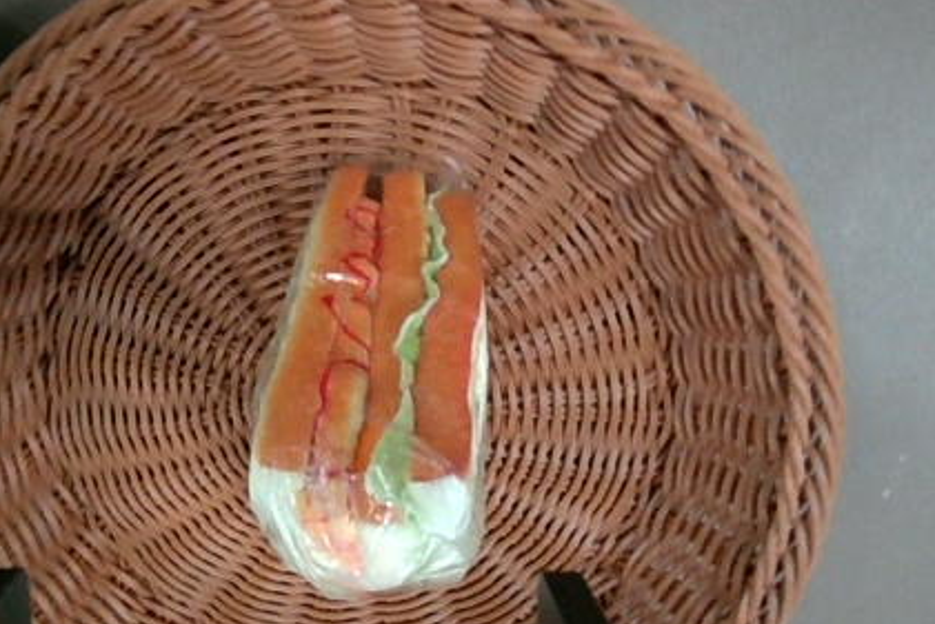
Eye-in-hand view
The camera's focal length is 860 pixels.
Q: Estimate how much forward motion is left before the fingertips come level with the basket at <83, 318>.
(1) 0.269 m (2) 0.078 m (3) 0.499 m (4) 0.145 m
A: (4) 0.145 m
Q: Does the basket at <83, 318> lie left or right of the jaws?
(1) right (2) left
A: (2) left
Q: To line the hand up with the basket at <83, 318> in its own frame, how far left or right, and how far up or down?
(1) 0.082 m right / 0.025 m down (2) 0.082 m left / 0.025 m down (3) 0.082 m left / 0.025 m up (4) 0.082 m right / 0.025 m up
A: (3) 0.082 m left / 0.025 m up
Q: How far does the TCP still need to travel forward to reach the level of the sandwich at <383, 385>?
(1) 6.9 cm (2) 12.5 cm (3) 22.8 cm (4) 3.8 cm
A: (4) 3.8 cm
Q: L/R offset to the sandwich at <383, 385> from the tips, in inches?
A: 0.7 in right
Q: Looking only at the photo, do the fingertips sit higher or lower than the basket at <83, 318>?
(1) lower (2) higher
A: (1) lower
